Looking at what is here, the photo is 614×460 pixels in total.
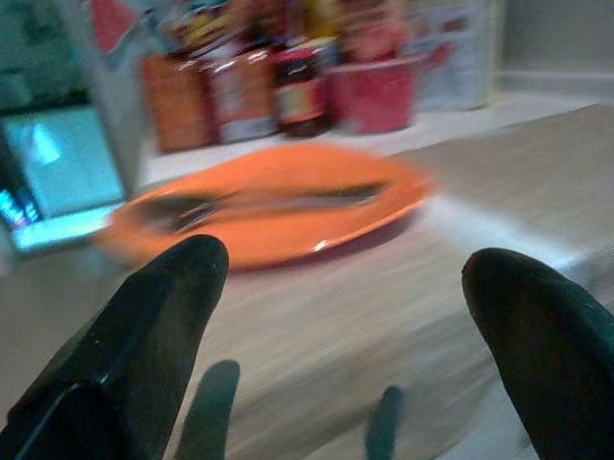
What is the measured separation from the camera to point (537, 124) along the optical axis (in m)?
0.45

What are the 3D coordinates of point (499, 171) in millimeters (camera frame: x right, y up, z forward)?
(160, 49, 327)

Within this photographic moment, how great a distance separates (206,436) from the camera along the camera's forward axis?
147mm

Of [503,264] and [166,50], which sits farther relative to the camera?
[166,50]

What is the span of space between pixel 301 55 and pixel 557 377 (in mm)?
496

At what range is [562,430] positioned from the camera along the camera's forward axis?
0.07 meters

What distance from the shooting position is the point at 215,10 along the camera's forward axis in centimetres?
49.2

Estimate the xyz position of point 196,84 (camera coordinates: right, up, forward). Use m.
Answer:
(-0.142, 0.187, 0.509)

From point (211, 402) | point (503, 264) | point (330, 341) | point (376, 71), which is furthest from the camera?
point (376, 71)

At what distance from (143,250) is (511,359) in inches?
8.47

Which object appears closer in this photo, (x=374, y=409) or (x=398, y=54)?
(x=374, y=409)

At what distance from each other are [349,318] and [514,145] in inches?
11.88

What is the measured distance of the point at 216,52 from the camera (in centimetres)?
50.7

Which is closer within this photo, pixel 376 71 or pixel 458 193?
pixel 458 193

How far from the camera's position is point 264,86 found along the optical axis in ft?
1.75

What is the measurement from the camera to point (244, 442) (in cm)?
15.9

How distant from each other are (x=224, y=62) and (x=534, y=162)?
381 millimetres

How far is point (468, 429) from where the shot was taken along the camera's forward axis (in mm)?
209

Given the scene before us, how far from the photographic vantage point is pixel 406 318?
0.18 meters

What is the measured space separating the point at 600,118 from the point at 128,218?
0.49 metres

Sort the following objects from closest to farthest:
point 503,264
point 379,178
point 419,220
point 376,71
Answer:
point 503,264
point 419,220
point 379,178
point 376,71

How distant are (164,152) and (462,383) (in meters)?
0.47

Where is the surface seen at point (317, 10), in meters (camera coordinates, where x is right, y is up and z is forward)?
(0.014, 0.307, 0.552)
